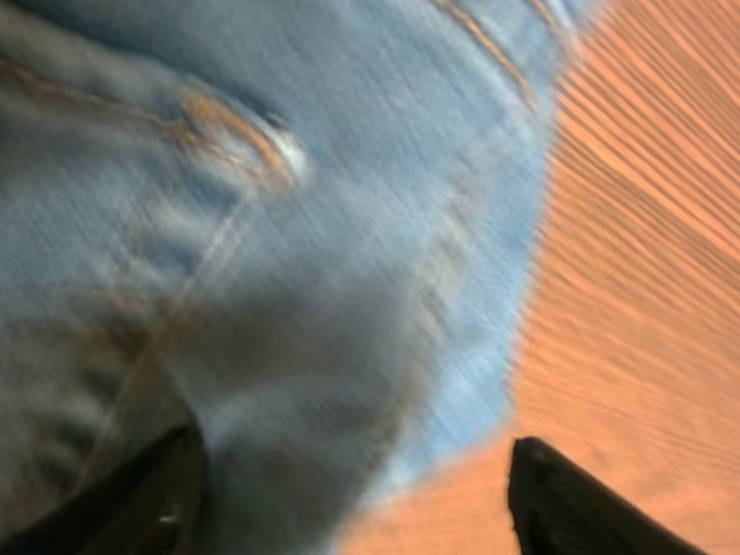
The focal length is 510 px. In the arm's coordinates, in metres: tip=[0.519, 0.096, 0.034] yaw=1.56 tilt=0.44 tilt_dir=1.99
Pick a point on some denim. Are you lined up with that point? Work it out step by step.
Denim: at (204, 187)
Where the gripper would land: (298, 373)
Error right in the image ≈ -0.019 m
Error up in the image ≈ 0.047 m
Image right, in the arm's axes = (cos(yaw), sin(yaw)) = (cos(1.56), sin(1.56)) = (0.011, 1.000)
Image up, in the arm's axes = (-sin(yaw), cos(yaw)) = (-1.000, 0.011)
Move = error right × image right + error up × image up = -0.019 × (0.011, 1.000) + 0.047 × (-1.000, 0.011) = (-0.047, -0.018) m
Goal = tip + move = (0.519, 0.096) + (-0.047, -0.018) = (0.472, 0.078) m
Length of the move = √((-0.047)² + (-0.018)²) = 0.050 m
Lined up (within 0.02 m)? 0.050 ≥ 0.02, so no
